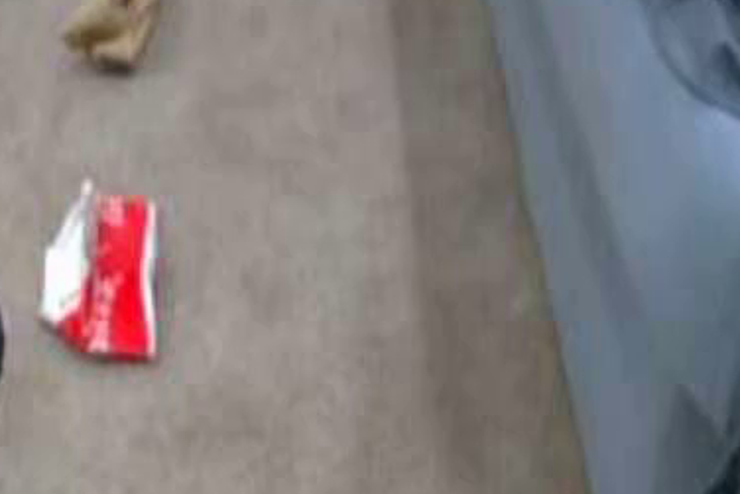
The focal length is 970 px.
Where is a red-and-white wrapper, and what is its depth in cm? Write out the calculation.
Location: (97, 270)
Endpoints: (44, 272), (154, 272)
Span in pixels = 154 − 44 = 110 px
Real span ≈ 9.7 cm
Distance = focal length × real span ÷ span in pixels = 970 × 9.7 ÷ 110 = 85.5 cm
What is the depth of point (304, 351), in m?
0.82
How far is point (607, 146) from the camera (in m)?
0.59
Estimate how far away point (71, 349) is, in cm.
83.0
